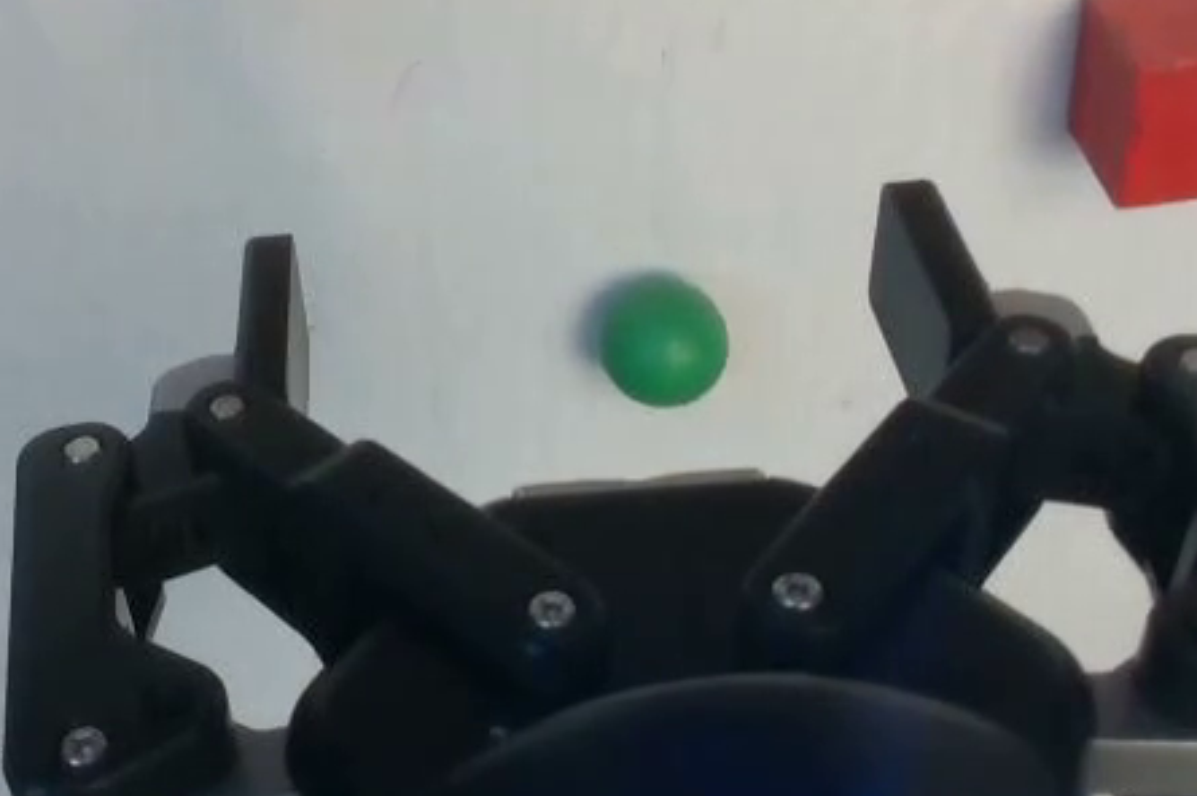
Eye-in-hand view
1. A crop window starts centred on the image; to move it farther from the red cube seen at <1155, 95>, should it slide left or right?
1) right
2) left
2)
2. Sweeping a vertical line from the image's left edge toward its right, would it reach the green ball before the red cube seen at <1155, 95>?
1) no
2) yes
2)
